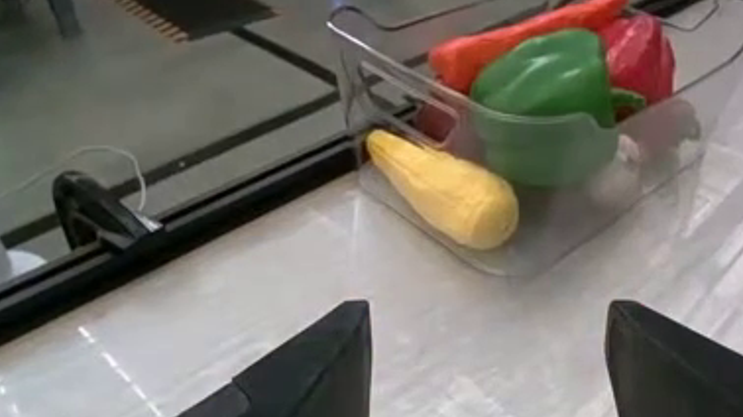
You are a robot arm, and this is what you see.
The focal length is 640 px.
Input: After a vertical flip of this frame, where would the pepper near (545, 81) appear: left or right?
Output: right
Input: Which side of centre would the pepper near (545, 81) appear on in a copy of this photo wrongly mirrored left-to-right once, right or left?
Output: left
